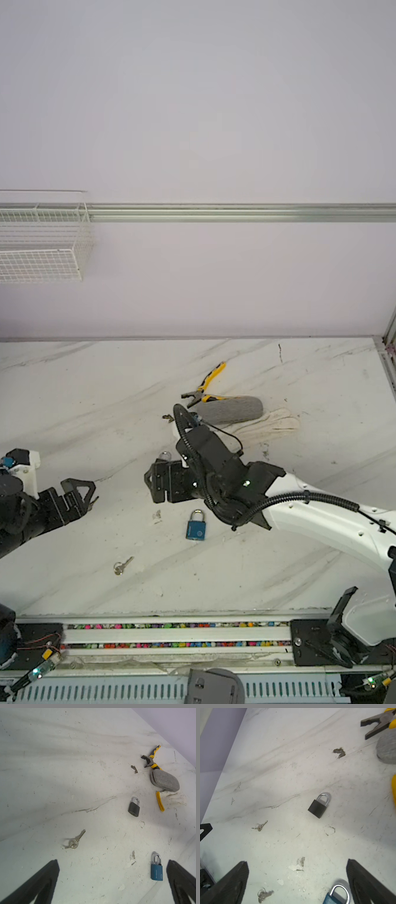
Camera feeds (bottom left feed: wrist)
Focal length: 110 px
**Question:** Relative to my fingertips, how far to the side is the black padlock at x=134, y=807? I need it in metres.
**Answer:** Just about 0.058 metres to the right.

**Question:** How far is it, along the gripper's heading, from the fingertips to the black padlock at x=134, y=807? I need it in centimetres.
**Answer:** It's 20.6 centimetres.

